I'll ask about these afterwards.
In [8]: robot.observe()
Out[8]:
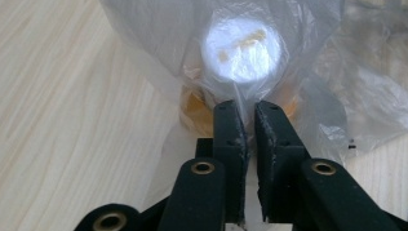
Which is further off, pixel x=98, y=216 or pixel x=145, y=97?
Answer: pixel x=145, y=97
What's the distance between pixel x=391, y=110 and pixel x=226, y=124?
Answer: ~23.8 cm
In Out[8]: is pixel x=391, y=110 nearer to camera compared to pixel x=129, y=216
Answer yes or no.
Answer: no
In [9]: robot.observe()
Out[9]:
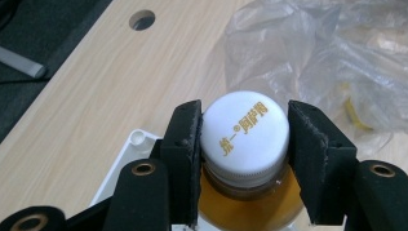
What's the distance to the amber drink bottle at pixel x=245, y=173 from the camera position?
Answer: ~8.7 cm
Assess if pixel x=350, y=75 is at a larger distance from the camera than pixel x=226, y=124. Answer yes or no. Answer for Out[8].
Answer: yes
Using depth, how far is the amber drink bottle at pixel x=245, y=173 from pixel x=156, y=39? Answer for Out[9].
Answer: ~43.2 cm
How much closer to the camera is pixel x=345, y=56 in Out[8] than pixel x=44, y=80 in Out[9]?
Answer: 110.2 cm
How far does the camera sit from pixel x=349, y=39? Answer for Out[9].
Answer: ~41.4 cm
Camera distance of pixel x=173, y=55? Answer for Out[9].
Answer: ~46.3 cm
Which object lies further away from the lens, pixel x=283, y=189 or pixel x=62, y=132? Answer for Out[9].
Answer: pixel x=62, y=132
